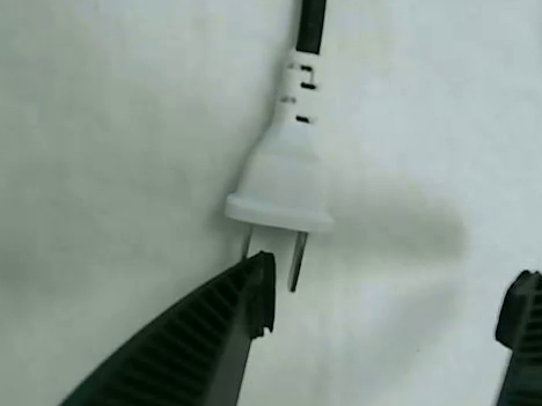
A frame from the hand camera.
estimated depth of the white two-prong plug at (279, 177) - 11.2 centimeters
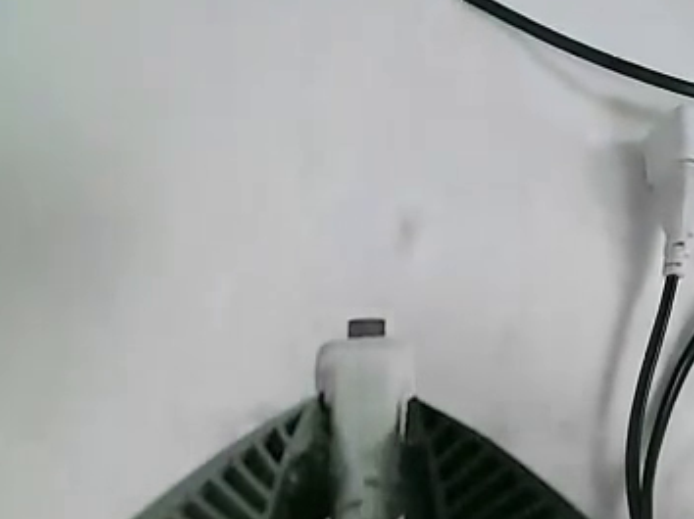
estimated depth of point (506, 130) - 31.3 centimeters
